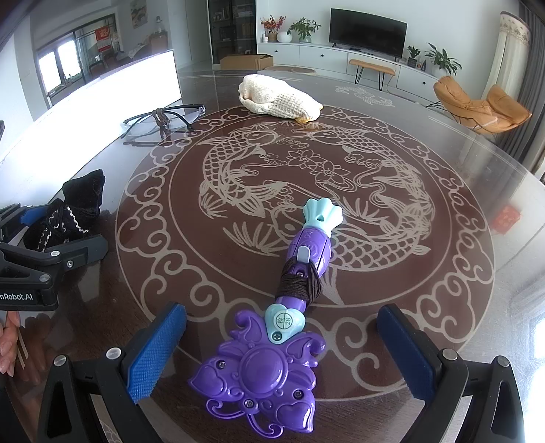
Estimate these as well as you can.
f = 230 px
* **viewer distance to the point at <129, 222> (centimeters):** 15.7
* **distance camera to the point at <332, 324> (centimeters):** 10.5
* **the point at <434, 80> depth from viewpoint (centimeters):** 161.5
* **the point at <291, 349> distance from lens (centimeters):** 8.2
